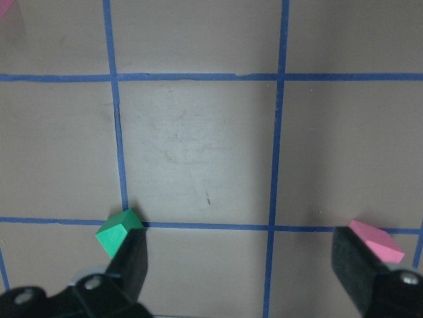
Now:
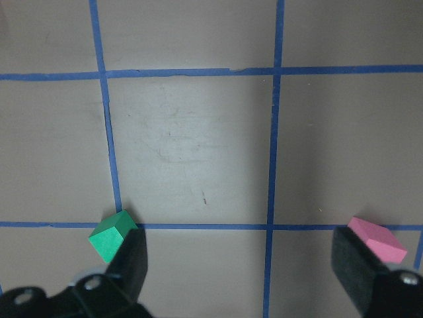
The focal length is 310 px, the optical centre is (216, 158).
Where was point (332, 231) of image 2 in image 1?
[332, 233]
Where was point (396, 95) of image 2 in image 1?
[395, 102]
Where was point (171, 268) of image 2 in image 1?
[174, 267]
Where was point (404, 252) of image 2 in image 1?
[402, 254]
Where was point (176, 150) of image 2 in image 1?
[182, 151]
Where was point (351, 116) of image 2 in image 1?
[351, 121]
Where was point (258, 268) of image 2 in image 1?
[259, 268]
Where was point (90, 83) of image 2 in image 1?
[102, 85]
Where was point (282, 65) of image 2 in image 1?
[286, 72]
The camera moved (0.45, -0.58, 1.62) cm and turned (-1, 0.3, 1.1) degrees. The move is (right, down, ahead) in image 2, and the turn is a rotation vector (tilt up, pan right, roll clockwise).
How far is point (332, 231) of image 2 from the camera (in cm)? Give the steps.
Match in image 1: (332, 233)
Lens distortion: small
Without the rotation = (332, 233) rotated by (1, -0.3, -1.1) degrees = (331, 225)
Parallax in y = 225 - 231 = -6 px, too small to triangulate
Estimated depth ≈ 48.4 cm
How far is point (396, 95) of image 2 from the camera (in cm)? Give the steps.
Match in image 1: (395, 102)
Lens distortion: small
Without the rotation = (395, 102) rotated by (1, -0.3, -1.1) degrees = (392, 93)
Parallax in x = 392 - 396 = -4 px, too small to triangulate
Estimated depth ≈ 41.4 cm
